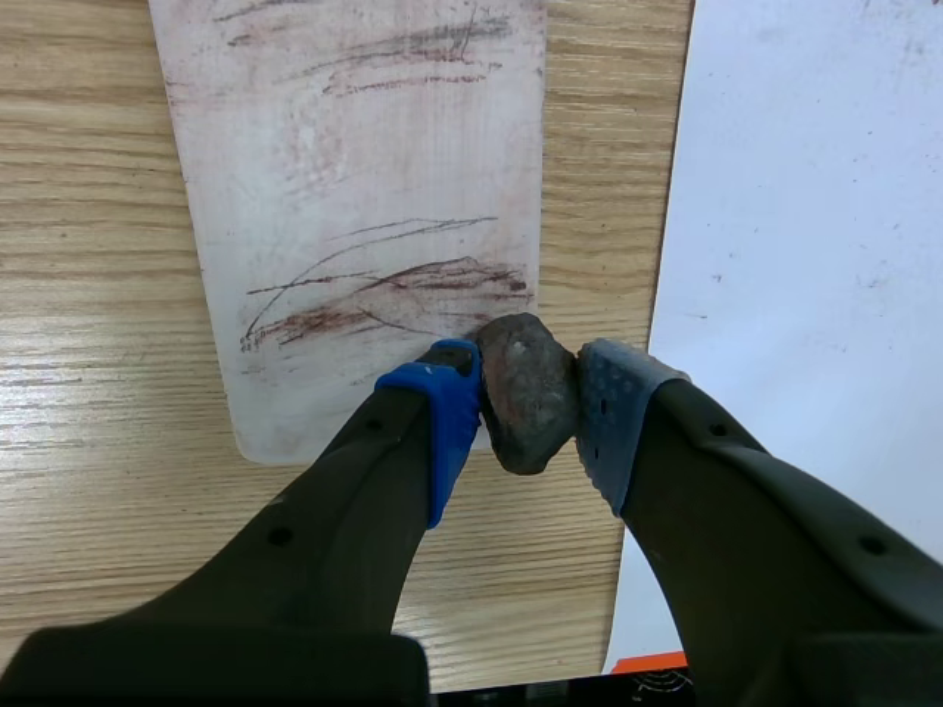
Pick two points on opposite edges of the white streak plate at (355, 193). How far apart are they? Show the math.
Physical size: about 5.8 cm
Opposite edges: (195, 231), (540, 231)
Size in the image = 540 - 195 = 345 px
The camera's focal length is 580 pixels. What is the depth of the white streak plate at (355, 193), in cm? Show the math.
Distance = focal length * physical size / size in the image = 580 * 5.8 / 345 = 9.8 cm
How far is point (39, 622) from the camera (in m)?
0.138
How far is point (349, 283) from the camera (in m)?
0.101
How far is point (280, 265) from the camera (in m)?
0.098
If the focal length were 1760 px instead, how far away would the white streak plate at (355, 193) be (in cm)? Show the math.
Distance = focal length * physical size / size in the image = 1760 * 5.8 / 345 = 29.6 cm
